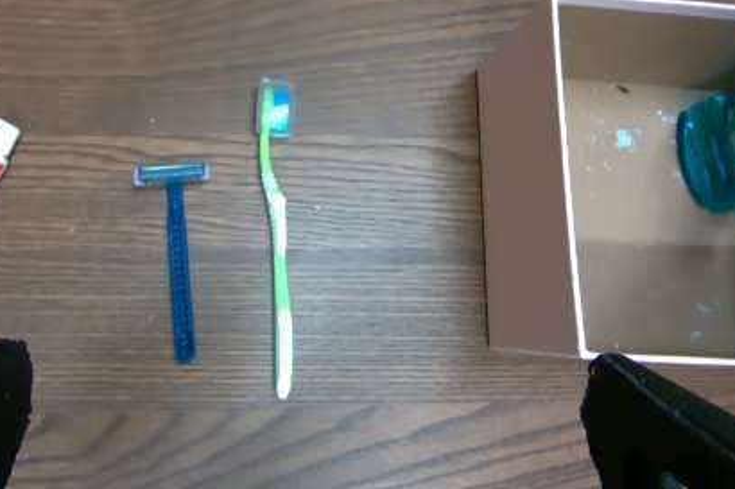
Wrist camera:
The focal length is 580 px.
If I'm looking into the lens and want the blue razor near (165, 174) moved next to the green toothbrush near (276, 92), do I move it to my right or left?
left
Would the blue razor near (165, 174) sit on the right once the photo is rotated through 180 degrees?
yes
